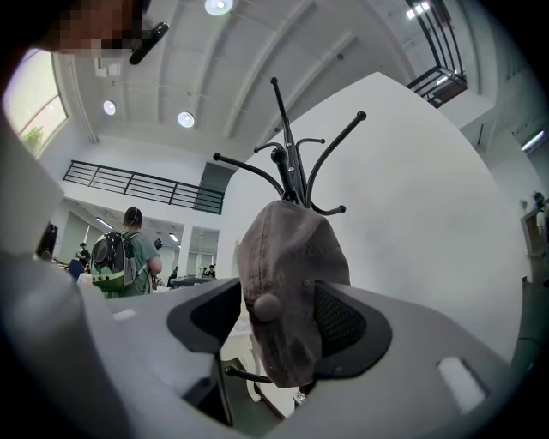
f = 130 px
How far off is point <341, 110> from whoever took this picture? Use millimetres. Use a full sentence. The depth of point <341, 110> is 532mm.
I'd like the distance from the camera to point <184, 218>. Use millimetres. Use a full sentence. The distance from the camera to point <184, 218> is 3355mm.
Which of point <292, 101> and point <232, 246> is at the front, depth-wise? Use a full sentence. In this photo, of point <292, 101> and point <232, 246>, the one closer to the camera is point <232, 246>.
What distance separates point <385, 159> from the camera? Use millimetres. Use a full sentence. From where the picture was taken, point <385, 159> is about 336mm away.
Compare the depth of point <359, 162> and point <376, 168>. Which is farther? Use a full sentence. Comparing point <376, 168> and point <359, 162>, the more distant object is point <359, 162>.
